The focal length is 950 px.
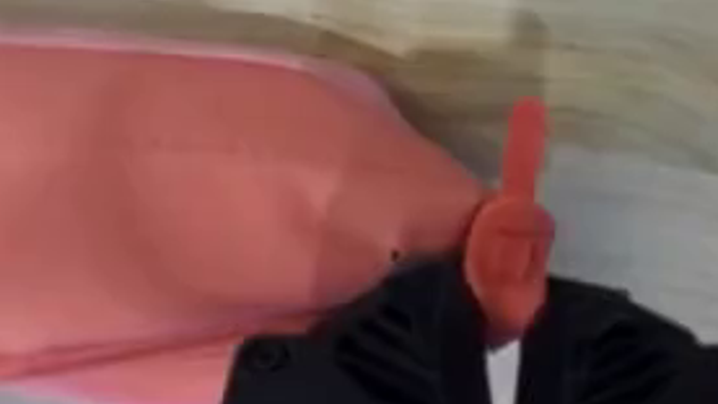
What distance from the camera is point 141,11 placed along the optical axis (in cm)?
23.1

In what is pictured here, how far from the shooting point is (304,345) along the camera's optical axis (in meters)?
0.17

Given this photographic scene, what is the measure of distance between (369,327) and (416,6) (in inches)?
3.28

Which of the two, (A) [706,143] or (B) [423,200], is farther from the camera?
(A) [706,143]

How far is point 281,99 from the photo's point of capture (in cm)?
20.3

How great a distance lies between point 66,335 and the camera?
206mm

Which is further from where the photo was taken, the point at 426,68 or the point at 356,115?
the point at 426,68

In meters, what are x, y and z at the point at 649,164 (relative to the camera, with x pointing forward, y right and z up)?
(0.231, 0.073, 0.010)

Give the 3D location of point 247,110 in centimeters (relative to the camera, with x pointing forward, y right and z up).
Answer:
(20.3, -2.2, 1.9)

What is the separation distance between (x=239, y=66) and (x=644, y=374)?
0.11m

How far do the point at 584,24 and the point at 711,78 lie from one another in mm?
34

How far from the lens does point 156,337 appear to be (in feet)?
0.64

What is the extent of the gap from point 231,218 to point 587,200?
0.304 ft

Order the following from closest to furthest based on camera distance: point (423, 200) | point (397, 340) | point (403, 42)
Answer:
point (397, 340) < point (423, 200) < point (403, 42)

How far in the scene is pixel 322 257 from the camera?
0.19m

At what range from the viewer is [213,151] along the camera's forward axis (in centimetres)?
20.1

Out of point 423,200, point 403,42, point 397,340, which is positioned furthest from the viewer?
point 403,42

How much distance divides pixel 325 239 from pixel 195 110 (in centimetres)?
3.9

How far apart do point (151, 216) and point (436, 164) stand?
0.06 metres

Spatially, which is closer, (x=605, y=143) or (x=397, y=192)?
(x=397, y=192)

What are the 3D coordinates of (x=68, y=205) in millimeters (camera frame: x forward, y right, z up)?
(201, -57, -1)

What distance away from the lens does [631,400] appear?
15.5cm

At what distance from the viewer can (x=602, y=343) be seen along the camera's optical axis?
0.17 m
